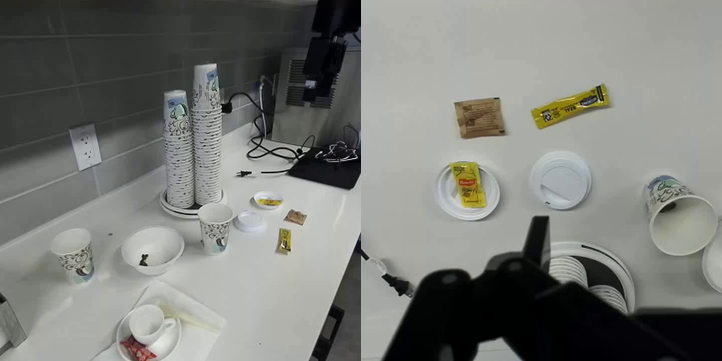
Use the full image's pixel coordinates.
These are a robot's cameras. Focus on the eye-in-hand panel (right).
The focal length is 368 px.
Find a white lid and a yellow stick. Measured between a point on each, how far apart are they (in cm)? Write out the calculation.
White lid: at (561, 180), depth ≈ 53.7 cm
Yellow stick: at (571, 107), depth ≈ 51.5 cm
Offset in the image plane ≈ 10.4 cm
Depth offset = 53.7 − 51.5 = 2.2 cm
Total distance = √(offset in the image plane² + depth offset²) = √(10.4² + 2.2²) = 10.6 cm
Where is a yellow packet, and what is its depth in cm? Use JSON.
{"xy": [469, 185], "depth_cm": 53.8}
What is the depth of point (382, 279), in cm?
60.4
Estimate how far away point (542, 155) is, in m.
0.544
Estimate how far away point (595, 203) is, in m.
0.579
